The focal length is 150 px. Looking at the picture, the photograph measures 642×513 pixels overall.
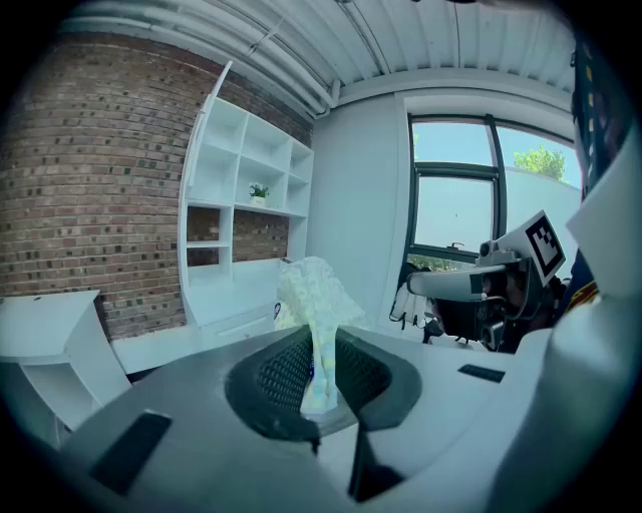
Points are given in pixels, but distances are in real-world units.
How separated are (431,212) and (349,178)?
0.910 metres

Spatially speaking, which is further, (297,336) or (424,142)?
(424,142)

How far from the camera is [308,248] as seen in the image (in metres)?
1.676

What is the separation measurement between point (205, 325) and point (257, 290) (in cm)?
40.3

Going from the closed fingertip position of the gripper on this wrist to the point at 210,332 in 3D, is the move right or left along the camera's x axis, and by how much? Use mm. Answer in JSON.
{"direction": "left", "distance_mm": 462}

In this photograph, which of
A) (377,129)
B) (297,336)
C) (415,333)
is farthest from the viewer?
(377,129)

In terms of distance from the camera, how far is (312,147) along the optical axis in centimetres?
160.7

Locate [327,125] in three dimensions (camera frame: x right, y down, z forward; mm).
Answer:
(77, -1535, 1490)

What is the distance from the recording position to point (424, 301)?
116.4cm

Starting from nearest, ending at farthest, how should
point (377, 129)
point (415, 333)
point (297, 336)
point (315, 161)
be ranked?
point (297, 336) < point (415, 333) < point (377, 129) < point (315, 161)

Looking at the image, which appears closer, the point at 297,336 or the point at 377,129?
the point at 297,336

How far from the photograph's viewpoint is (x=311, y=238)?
165.4 cm

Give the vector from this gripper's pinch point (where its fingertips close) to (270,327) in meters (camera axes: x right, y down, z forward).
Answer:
(-0.289, 0.354, 0.657)

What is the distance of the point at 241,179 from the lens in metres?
1.048

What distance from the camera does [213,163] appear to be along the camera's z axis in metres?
0.848

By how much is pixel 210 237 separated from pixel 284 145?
97.4 centimetres

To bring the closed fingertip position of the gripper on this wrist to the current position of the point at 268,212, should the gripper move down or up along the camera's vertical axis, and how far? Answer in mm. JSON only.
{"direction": "up", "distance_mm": 409}

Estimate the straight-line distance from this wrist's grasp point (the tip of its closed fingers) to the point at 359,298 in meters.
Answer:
1.424

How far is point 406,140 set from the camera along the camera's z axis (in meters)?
1.115

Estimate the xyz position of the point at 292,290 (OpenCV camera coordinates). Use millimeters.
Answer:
(-25, 31, 126)

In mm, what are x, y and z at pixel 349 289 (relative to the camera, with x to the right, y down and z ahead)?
(285, 353, 1475)

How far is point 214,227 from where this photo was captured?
1.016 meters

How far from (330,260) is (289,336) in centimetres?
147.4

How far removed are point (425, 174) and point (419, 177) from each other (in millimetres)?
74

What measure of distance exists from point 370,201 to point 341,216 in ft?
1.039

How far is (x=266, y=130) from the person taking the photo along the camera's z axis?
3.103 feet

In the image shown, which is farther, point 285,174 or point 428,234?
point 428,234
